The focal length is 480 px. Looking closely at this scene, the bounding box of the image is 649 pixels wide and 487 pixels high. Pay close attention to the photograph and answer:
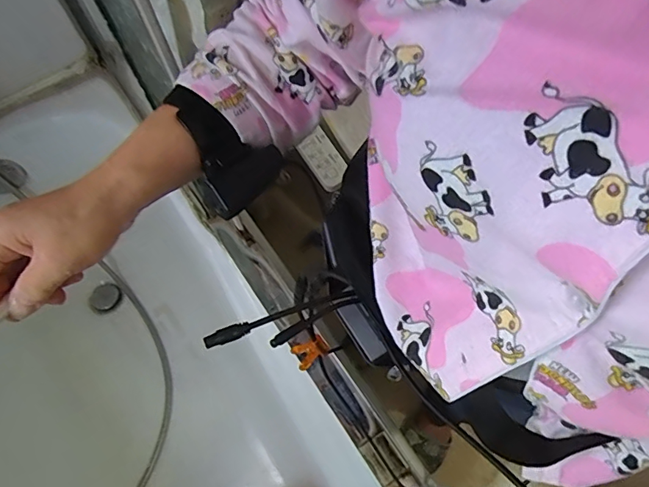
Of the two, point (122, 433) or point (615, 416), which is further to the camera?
point (122, 433)

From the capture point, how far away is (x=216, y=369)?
3.973ft

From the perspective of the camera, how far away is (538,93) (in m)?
0.188

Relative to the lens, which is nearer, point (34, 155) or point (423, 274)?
point (423, 274)

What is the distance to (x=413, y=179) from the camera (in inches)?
10.01

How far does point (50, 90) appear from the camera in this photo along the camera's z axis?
104.1 cm

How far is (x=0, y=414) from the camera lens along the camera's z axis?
36.04 inches

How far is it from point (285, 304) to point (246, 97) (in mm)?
543

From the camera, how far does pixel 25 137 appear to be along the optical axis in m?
1.044

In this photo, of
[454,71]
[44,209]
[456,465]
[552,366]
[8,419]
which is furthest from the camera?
[456,465]

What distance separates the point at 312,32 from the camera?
0.338 m

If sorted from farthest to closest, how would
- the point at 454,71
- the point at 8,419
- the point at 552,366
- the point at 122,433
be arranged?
the point at 122,433, the point at 8,419, the point at 552,366, the point at 454,71

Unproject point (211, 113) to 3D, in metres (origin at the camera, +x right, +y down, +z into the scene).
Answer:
(-0.085, -0.097, 0.361)

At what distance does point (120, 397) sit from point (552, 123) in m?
1.113

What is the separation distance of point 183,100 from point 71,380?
34.61 inches

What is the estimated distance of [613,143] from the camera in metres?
0.184

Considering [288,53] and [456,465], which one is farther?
[456,465]

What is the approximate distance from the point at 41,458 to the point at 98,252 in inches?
32.82

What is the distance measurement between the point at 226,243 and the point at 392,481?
19.13 inches

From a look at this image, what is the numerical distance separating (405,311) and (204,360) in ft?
3.128

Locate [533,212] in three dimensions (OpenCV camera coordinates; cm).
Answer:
(9.3, -1.4, 21.4)

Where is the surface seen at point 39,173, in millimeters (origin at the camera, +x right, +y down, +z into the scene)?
(-668, -165, 1131)

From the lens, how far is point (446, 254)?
0.942 ft
